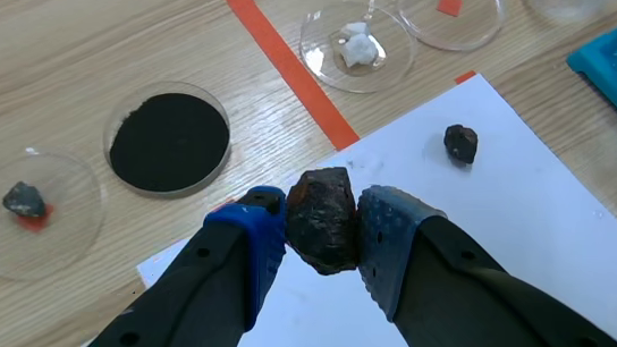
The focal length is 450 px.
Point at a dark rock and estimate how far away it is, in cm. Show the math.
Location: (322, 214)
Edges: (318, 169), (323, 274)
Apparent size = sqrt((323 - 318)^2 + (274 - 169)^2) = 105 px
Actual size ≈ 3.4 cm
Distance = focal length * actual size / apparent size = 450 * 3.4 / 105 = 14.6 cm
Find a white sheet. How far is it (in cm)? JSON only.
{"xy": [508, 191], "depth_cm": 31.7}
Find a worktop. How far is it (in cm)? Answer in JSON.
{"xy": [42, 34], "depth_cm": 35.2}
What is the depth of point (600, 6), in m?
0.38
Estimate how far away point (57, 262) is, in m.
0.28
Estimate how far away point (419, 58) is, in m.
0.36
